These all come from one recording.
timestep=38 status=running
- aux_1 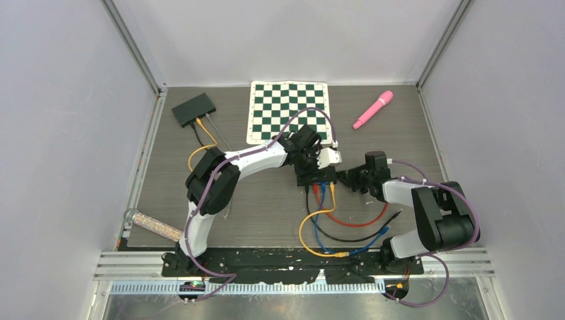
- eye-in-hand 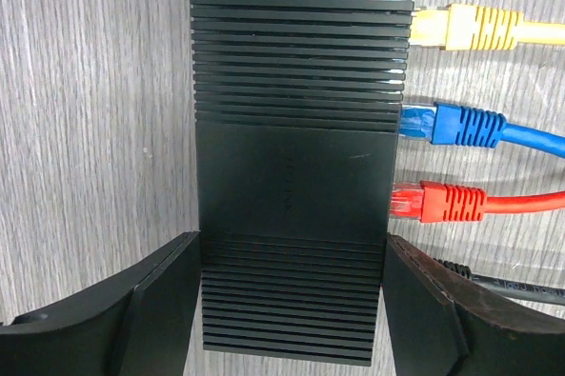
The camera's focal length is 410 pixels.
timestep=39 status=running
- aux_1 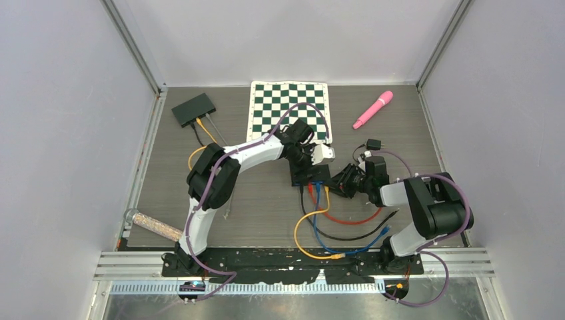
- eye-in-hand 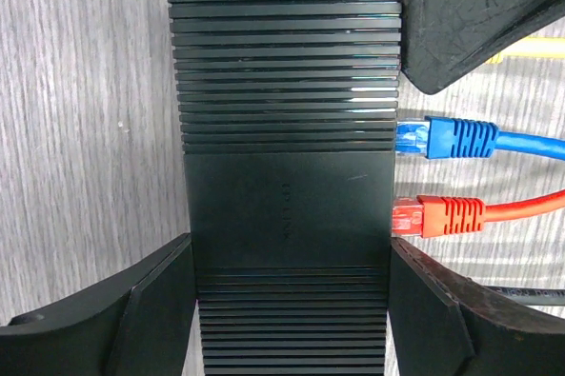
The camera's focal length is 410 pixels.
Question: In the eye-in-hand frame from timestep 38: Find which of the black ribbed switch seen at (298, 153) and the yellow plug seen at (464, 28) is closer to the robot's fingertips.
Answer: The black ribbed switch.

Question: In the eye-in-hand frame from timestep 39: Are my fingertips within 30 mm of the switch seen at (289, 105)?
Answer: No.

